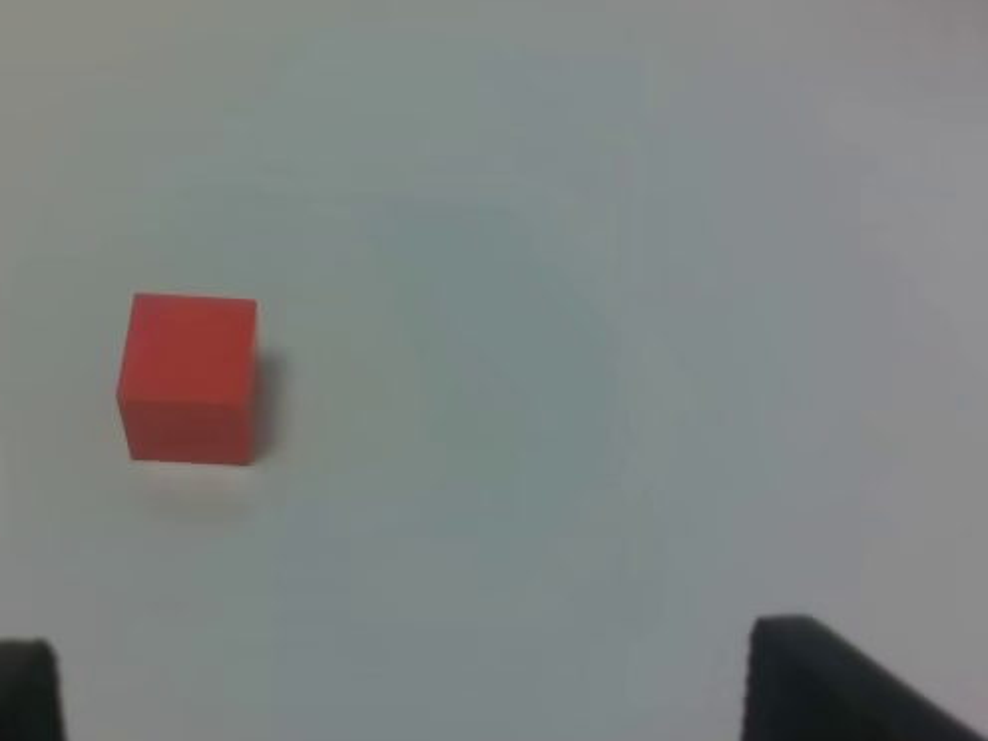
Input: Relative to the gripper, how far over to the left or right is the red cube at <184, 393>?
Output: left by 2.1 in
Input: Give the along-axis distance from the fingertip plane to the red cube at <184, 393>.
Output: 9.7 in
